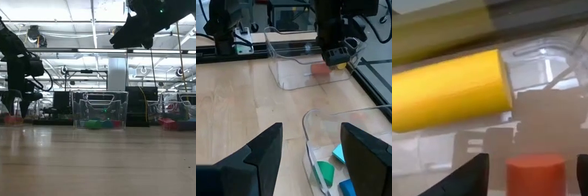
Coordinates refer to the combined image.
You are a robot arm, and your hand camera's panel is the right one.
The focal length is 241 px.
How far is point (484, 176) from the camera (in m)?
0.093
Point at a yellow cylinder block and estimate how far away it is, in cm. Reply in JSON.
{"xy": [443, 91], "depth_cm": 9.4}
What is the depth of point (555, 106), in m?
0.123
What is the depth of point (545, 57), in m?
0.121
